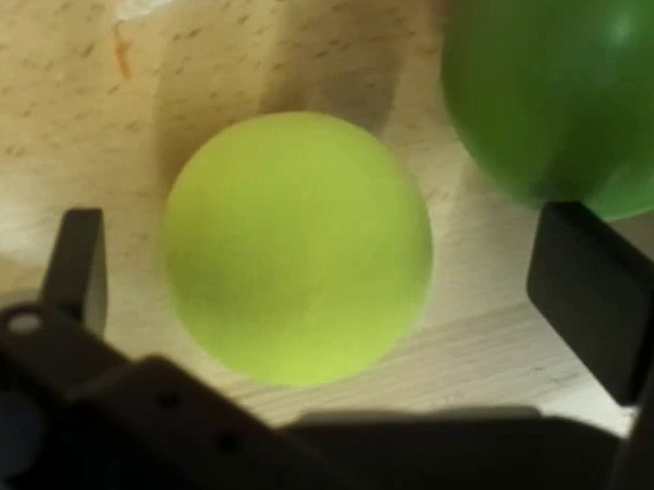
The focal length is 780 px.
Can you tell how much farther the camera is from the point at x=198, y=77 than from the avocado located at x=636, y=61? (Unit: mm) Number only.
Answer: 25
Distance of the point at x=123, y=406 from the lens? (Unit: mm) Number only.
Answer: 85
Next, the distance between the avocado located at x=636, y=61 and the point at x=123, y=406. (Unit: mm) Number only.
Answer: 115
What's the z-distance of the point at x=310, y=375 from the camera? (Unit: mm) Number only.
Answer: 160
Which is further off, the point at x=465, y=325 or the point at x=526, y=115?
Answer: point at x=465, y=325
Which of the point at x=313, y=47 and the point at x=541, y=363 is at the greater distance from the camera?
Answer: point at x=541, y=363
